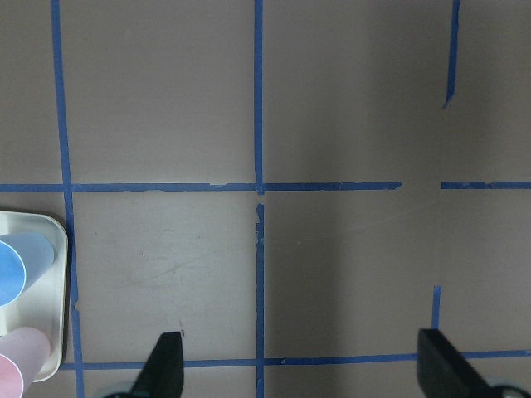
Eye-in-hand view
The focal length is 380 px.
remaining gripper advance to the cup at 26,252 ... 0.262 metres.
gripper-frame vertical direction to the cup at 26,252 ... Down.
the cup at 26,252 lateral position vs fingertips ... Left: 0.279 metres.
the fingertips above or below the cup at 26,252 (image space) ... Below.
